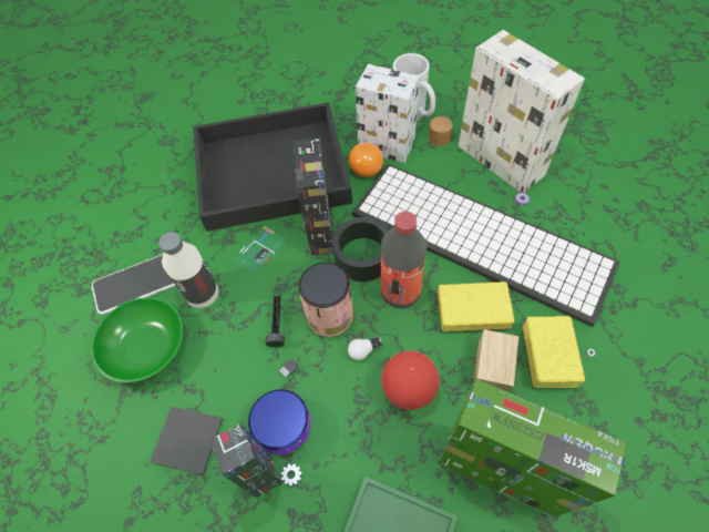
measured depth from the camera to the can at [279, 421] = 73 cm
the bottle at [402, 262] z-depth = 73 cm
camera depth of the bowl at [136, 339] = 84 cm
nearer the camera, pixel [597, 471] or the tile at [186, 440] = pixel [597, 471]
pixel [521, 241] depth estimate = 89 cm
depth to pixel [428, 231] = 91 cm
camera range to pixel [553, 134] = 86 cm
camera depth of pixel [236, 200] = 97 cm
